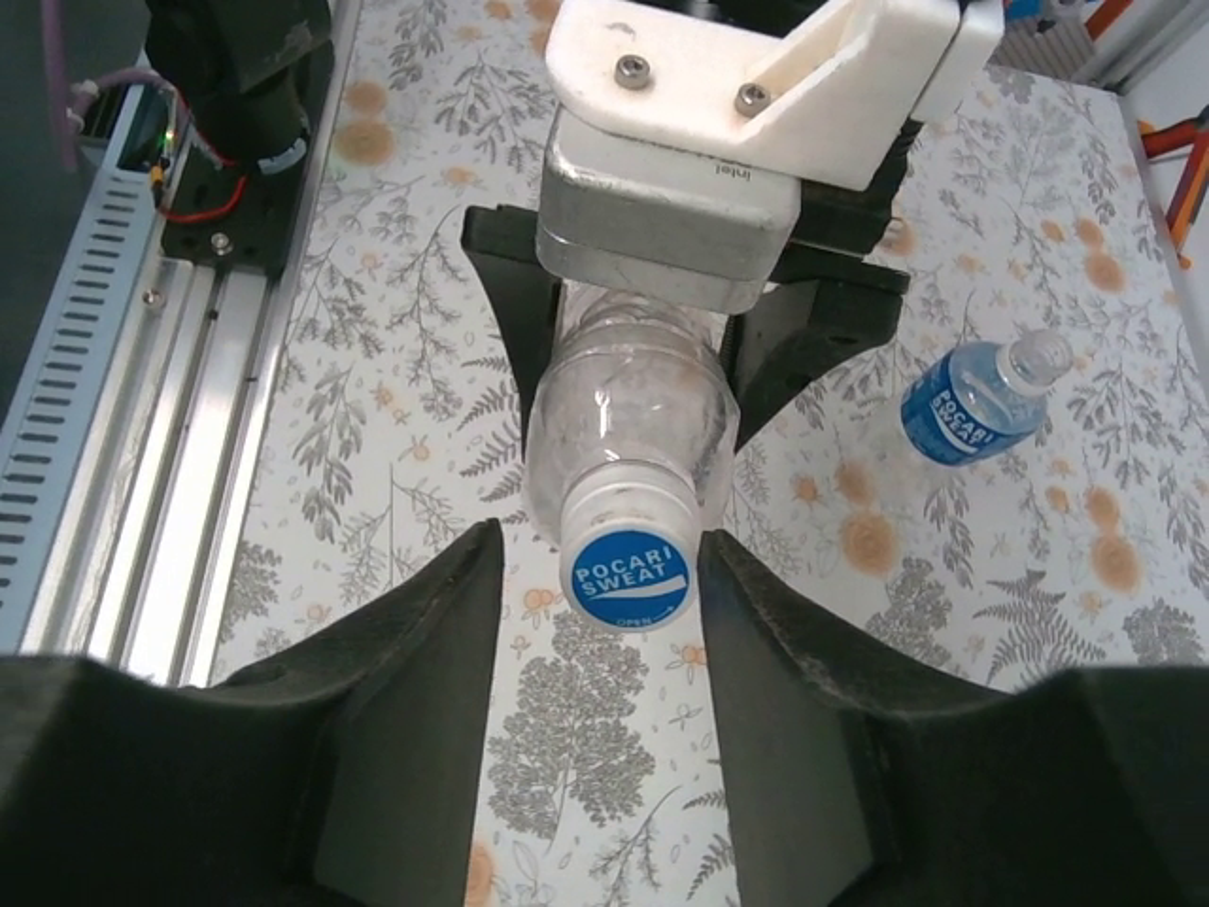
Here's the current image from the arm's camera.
Question: Taking the camera as the origin, where is the blue-labelled bottle? Express it as x, y, z in centimetres along x right, y down, z forward.
Answer: (19.5, -2.3, 39.4)

